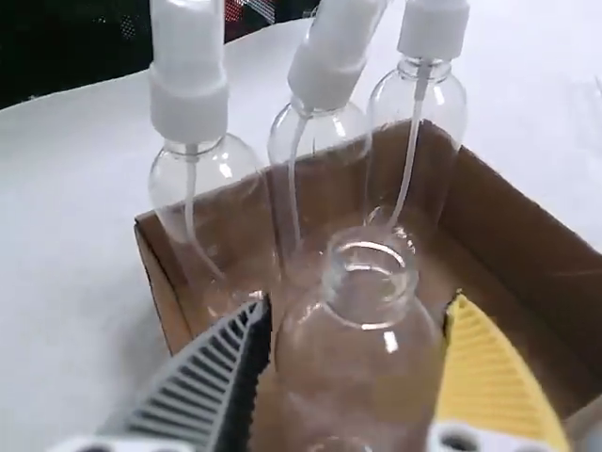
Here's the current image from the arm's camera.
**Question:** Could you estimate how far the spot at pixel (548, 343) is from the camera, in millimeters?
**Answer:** 194

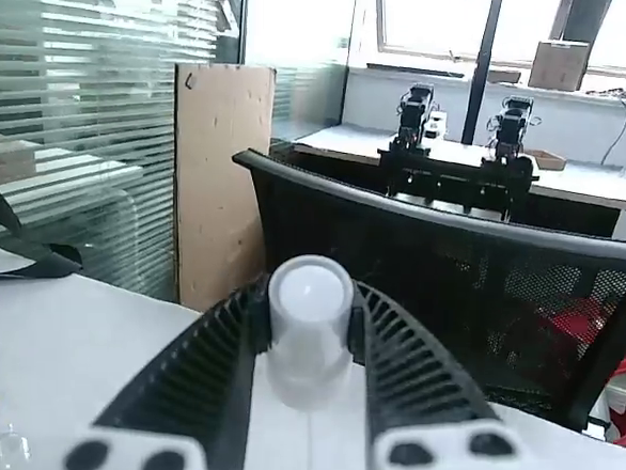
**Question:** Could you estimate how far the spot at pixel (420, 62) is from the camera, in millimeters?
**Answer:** 2774

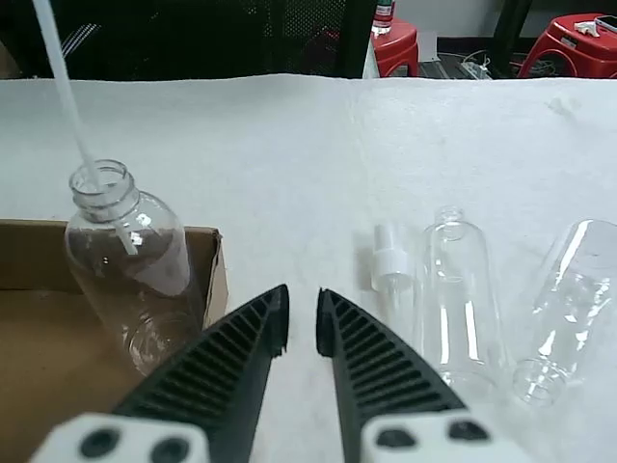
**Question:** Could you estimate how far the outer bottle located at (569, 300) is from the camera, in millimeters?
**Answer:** 254

